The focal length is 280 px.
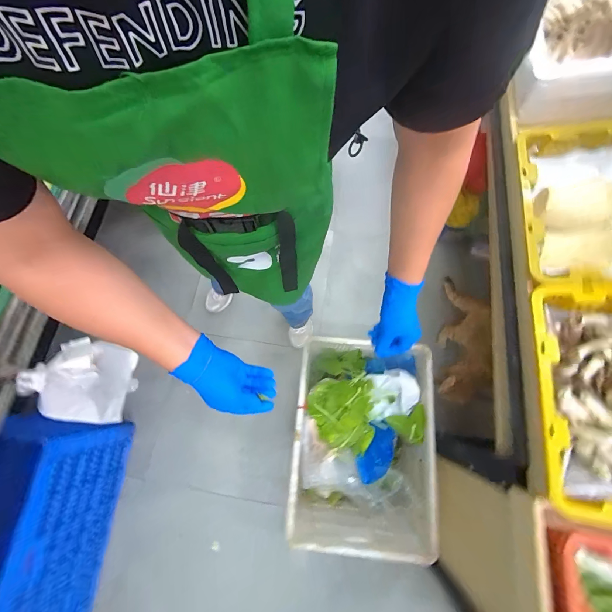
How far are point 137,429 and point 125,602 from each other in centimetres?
65.5

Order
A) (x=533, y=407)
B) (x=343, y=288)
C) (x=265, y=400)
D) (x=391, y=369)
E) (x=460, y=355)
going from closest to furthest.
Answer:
1. (x=265, y=400)
2. (x=533, y=407)
3. (x=391, y=369)
4. (x=460, y=355)
5. (x=343, y=288)

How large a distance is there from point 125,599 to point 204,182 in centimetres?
161.3

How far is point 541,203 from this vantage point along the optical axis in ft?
1.987

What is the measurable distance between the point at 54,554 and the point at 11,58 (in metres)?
1.241

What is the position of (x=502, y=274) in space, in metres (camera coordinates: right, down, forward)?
(0.471, -0.077, 0.681)

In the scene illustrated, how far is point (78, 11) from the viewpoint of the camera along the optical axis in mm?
119

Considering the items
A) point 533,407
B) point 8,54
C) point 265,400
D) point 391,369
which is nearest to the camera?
point 8,54

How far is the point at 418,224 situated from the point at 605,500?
549 mm

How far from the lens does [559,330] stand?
562 millimetres

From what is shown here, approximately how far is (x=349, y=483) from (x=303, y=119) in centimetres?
102.3

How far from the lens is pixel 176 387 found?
45.45 inches

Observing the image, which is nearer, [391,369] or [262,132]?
[262,132]

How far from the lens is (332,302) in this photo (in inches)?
50.02

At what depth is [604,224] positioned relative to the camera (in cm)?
57.6

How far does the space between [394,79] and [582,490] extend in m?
0.697

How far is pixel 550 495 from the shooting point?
471 millimetres

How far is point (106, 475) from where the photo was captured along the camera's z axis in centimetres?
97.8

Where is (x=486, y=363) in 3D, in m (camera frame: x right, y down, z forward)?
(0.653, 0.207, 1.024)

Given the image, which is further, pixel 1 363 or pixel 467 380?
pixel 467 380

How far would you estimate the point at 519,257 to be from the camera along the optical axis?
2.012 ft

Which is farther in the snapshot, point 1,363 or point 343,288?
point 343,288

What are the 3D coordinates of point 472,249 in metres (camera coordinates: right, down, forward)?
(0.783, -0.265, 1.335)
